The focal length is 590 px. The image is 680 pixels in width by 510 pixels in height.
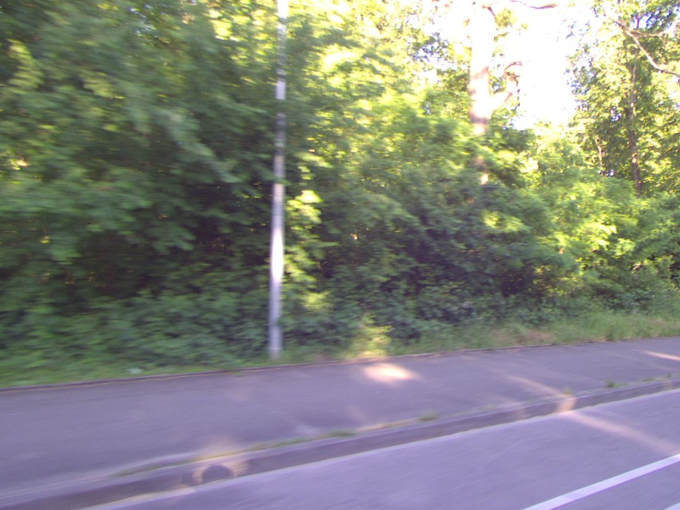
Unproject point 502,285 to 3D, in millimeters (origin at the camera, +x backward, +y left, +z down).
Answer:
(-15325, -4359, 786)

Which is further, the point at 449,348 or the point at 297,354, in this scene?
the point at 449,348

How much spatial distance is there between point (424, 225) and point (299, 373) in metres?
5.60

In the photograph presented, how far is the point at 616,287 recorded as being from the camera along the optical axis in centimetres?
1707

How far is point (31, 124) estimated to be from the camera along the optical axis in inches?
370

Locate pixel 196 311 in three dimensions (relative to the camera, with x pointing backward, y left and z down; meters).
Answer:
(-9.54, 2.23, 0.87)

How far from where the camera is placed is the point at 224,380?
787 centimetres

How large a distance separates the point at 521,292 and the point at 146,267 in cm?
909

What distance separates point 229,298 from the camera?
1104cm

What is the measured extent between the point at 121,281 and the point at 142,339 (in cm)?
149

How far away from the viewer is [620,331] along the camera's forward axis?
46.3 feet

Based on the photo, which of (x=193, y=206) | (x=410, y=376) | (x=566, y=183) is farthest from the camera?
(x=566, y=183)

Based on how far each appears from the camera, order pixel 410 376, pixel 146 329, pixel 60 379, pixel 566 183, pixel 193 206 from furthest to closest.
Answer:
pixel 566 183 > pixel 193 206 > pixel 146 329 > pixel 410 376 > pixel 60 379

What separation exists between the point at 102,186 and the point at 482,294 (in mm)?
8610

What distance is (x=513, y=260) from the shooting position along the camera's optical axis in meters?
13.5

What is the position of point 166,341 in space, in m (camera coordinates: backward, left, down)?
(-8.44, 2.40, 1.17)

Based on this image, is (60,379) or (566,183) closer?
(60,379)

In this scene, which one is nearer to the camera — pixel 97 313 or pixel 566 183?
pixel 97 313

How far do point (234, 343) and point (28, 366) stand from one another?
2.82 meters

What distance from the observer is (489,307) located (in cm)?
1343

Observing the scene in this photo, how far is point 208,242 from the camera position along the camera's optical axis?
1140 cm

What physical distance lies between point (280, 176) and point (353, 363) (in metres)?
3.39

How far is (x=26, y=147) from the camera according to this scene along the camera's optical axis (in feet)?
29.2
